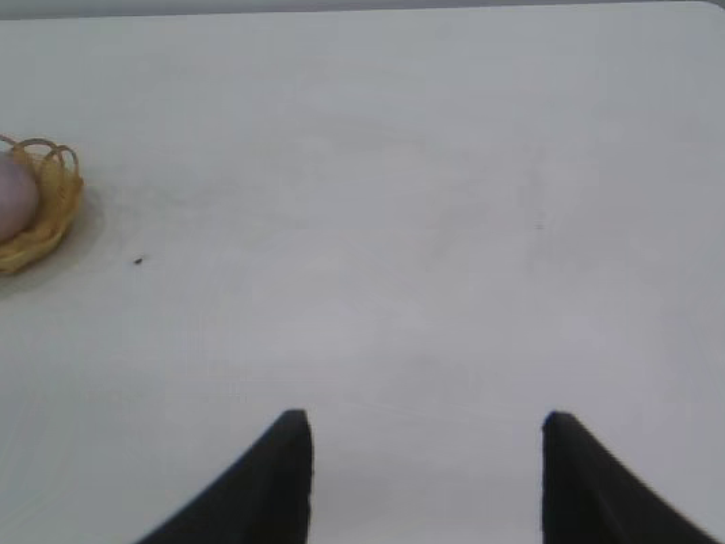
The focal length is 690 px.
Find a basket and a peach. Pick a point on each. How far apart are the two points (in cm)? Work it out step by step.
Basket: at (46, 213), depth ~ 31.4 cm
Peach: at (8, 197), depth ~ 29.5 cm
Offset across the image ~ 0.7 cm
Depth offset = 31.4 - 29.5 = 1.9 cm
Straight-line distance = sqrt(offset across the image**2 + depth offset**2) = sqrt(0.7**2 + 1.9**2) = 2.0 cm
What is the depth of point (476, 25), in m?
0.430
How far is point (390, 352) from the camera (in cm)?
27.6
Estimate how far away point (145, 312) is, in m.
0.293
